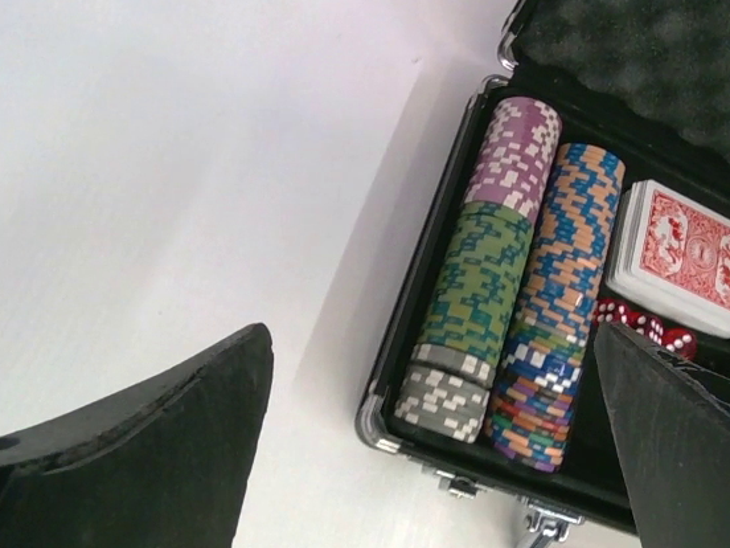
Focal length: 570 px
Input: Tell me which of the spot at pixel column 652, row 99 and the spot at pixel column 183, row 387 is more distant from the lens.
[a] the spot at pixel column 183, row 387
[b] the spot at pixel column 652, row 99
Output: b
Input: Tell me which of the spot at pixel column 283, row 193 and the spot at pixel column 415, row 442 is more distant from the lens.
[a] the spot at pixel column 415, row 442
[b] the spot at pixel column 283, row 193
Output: b
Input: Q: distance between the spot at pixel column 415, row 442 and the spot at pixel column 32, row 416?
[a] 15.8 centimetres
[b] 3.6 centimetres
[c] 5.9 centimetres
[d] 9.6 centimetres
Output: a
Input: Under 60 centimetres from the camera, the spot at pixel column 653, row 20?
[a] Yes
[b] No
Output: a
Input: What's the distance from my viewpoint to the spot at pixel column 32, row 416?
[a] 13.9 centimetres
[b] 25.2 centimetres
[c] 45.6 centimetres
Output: b
